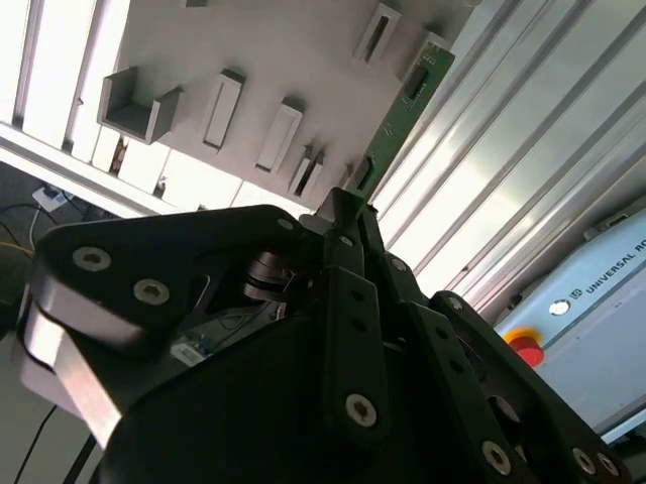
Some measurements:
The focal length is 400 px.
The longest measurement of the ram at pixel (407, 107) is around 6.3 centimetres.
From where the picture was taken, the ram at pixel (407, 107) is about 15.5 centimetres away.
